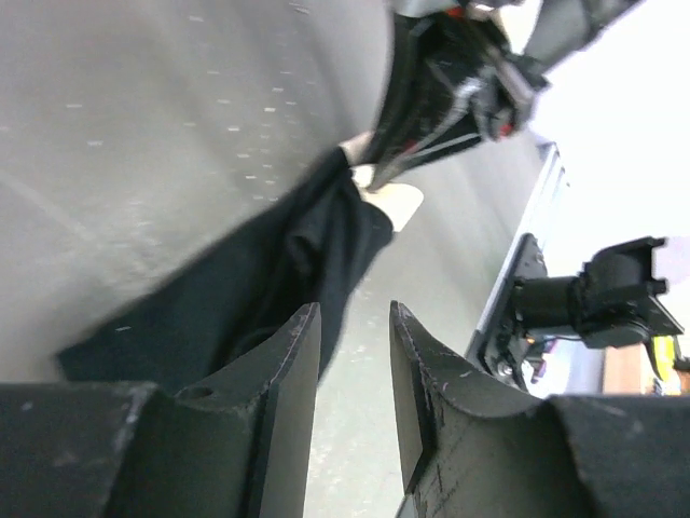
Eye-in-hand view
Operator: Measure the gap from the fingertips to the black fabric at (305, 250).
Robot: The fingertips are 0.083 m from the black fabric at (305, 250).
